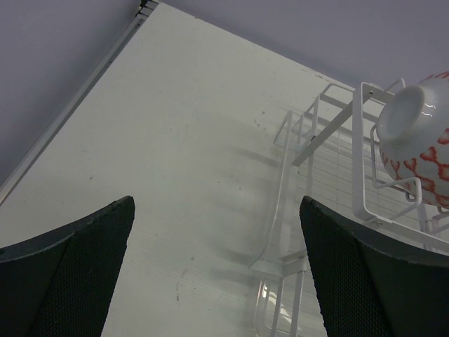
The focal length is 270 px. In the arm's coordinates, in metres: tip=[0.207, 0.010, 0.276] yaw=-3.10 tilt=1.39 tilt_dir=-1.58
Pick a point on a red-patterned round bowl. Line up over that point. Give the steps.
Red-patterned round bowl: at (414, 122)
Spot straight below the gripper: (169, 287)
Offset right in the picture ≈ 0.146 m
Offset up in the picture ≈ 0.081 m
Picture right, in the arm's axes = (cos(yaw), sin(yaw)) = (cos(-3.10), sin(-3.10)) = (-0.999, -0.042)
Picture up, in the arm's axes = (-sin(yaw), cos(yaw)) = (0.042, -0.999)
Move = offset right × picture right + offset up × picture up = 0.146 × (-0.999, -0.042) + 0.081 × (0.042, -0.999) = (-0.142, -0.087) m
Goal = tip + move = (0.207, 0.010) + (-0.142, -0.087) = (0.065, -0.077) m
Length of the move = √((-0.142)² + (-0.087)²) = 0.167 m
Lined up before moving (within 0.02 m)? 0.167 ≥ 0.02, so no
